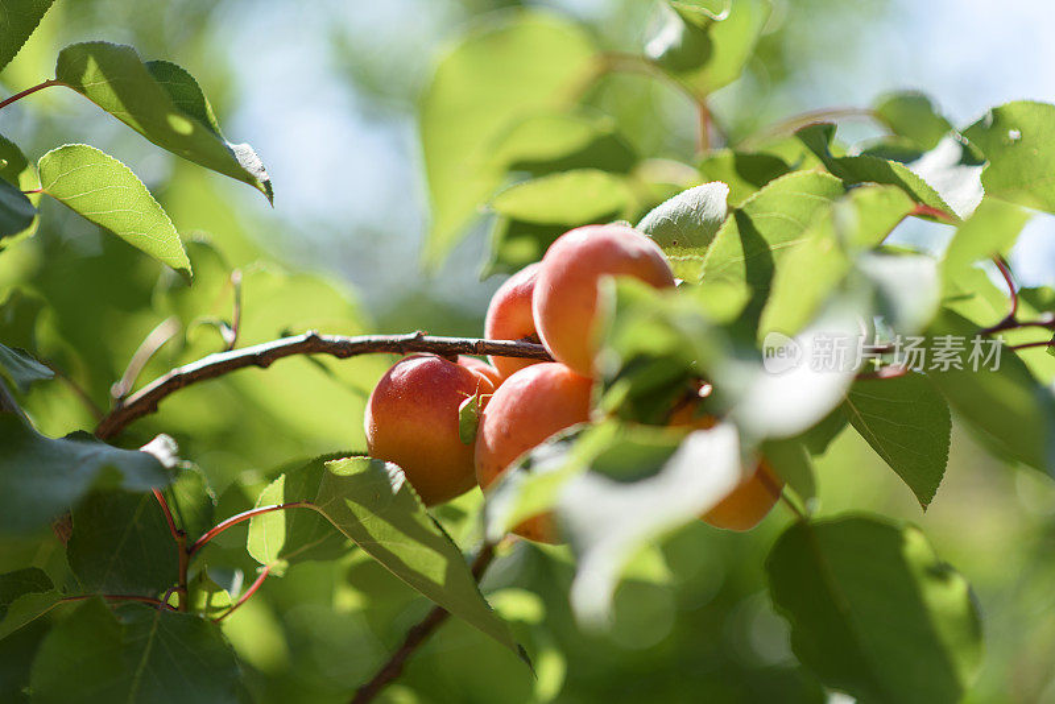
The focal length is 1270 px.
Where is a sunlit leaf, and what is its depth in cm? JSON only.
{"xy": [111, 201], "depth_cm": 38.0}
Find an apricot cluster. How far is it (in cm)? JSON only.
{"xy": [524, 382], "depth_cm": 34.5}
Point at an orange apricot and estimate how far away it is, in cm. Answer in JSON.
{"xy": [582, 284], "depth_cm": 33.1}
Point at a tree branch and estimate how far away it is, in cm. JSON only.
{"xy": [297, 348], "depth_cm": 39.5}
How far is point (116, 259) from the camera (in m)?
0.583
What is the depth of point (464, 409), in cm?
36.7
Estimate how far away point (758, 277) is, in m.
0.325
